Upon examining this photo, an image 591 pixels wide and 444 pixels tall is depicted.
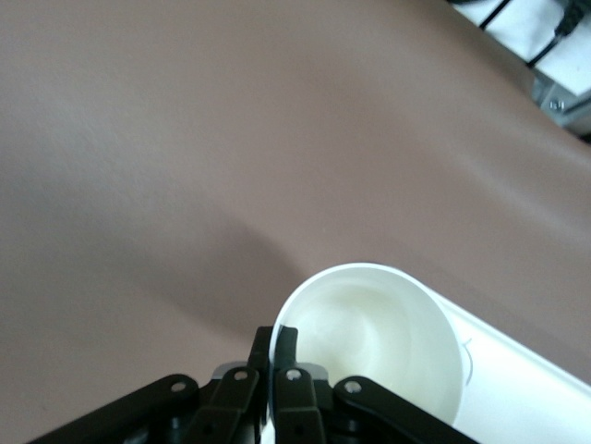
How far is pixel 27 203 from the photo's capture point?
0.834 ft

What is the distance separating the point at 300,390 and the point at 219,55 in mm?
260

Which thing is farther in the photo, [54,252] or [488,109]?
[488,109]

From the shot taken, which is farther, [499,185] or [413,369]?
[499,185]

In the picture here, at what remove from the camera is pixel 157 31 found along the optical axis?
279mm

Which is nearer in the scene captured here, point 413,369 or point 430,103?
point 413,369

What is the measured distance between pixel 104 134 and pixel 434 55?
272mm

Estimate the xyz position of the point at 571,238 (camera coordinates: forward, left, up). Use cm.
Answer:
(29.1, -22.4, -1.0)

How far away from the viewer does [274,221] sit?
0.270m

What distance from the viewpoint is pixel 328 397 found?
0.113 metres

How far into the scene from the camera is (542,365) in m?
0.274

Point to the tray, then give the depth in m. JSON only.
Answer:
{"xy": [540, 393], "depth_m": 0.272}

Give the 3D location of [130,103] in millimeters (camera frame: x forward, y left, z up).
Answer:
(270, 128, 93)

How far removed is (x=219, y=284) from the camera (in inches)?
10.27

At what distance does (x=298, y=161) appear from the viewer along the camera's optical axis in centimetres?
27.7

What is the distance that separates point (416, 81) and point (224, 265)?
0.705 feet

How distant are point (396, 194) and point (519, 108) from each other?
5.28 inches

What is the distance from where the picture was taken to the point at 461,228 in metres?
0.284
